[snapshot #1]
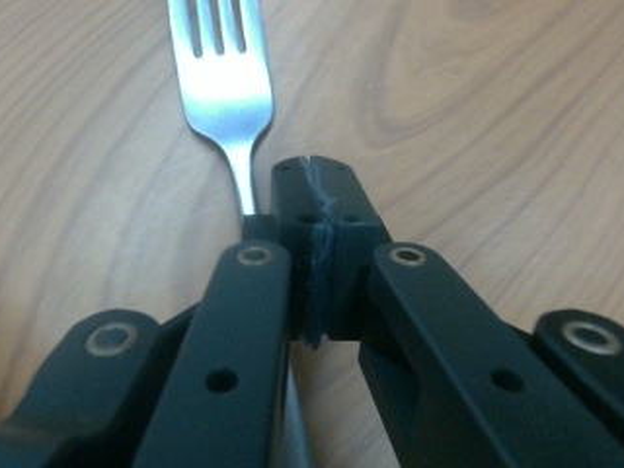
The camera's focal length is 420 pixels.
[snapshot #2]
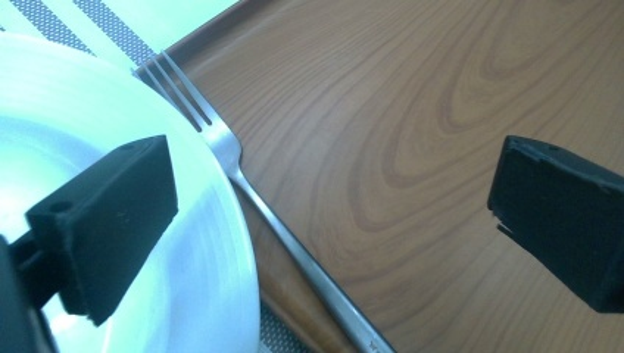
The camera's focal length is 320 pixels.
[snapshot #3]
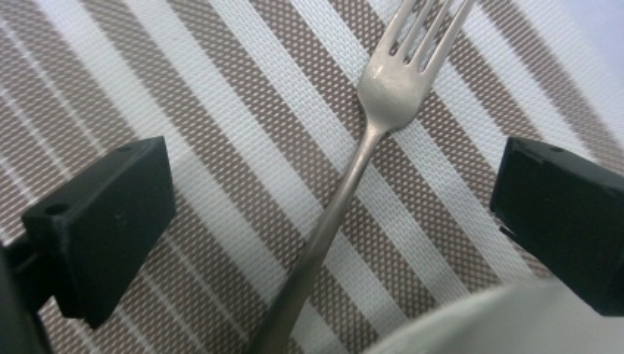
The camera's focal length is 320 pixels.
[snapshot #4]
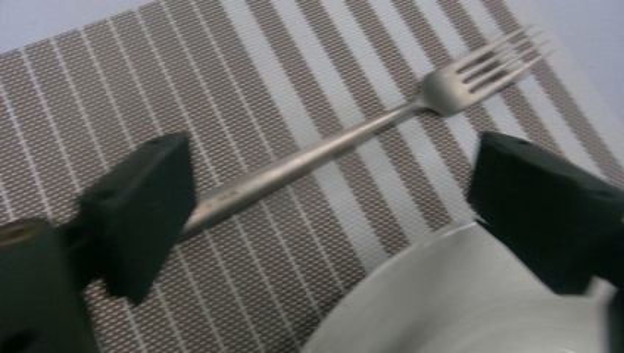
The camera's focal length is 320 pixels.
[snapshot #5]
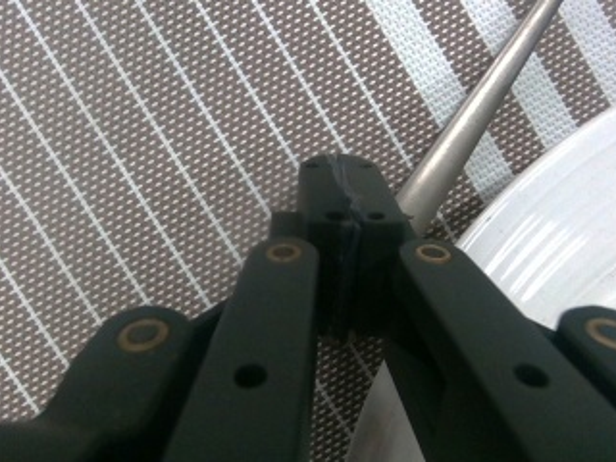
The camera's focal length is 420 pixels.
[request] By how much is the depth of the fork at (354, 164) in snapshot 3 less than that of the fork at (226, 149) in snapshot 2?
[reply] 0.046 m
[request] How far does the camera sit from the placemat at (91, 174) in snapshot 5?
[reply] 0.100 m
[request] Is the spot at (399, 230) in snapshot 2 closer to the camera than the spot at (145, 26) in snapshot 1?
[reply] No
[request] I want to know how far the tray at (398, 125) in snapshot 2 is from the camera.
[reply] 0.170 m
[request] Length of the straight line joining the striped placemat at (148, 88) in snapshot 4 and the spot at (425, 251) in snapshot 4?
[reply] 0.128 m
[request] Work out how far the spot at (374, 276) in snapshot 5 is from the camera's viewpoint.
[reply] 0.077 m
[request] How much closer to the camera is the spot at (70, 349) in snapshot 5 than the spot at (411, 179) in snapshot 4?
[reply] 0.040 m
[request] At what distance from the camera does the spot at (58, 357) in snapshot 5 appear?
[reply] 0.100 m
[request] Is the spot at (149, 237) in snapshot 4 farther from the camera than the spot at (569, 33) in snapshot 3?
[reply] No
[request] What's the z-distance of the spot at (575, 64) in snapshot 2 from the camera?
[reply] 0.202 m
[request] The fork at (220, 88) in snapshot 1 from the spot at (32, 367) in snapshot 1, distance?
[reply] 0.084 m
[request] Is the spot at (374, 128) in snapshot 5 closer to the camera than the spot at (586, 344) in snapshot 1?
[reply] No
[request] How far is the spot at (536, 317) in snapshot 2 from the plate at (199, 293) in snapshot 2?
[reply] 0.153 m
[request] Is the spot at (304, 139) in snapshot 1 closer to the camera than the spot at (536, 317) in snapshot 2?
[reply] Yes
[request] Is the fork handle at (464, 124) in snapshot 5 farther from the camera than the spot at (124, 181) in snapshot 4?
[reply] Yes
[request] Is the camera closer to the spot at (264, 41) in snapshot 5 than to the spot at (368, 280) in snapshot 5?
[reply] No
